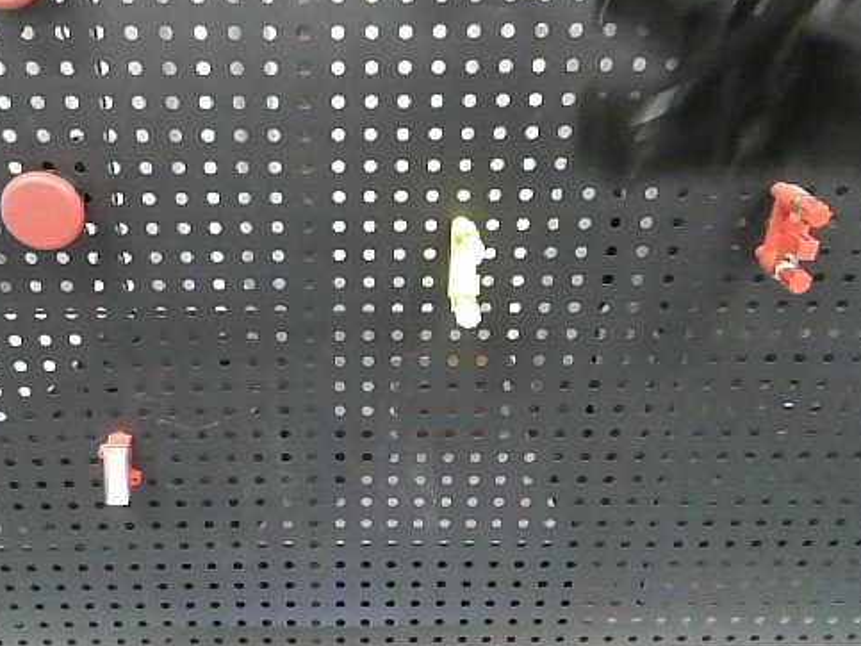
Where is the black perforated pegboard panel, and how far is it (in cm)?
(182, 298), 46.4 cm
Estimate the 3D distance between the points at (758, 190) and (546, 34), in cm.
13.8
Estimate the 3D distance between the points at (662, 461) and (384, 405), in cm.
16.9
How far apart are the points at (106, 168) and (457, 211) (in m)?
0.176
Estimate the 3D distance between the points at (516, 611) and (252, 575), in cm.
17.1
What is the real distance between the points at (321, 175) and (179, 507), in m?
0.219
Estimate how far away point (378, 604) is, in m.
0.562
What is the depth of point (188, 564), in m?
0.543
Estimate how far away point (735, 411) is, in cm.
50.3
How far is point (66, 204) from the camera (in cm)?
41.5
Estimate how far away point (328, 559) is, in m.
0.543
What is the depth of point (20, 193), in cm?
41.5
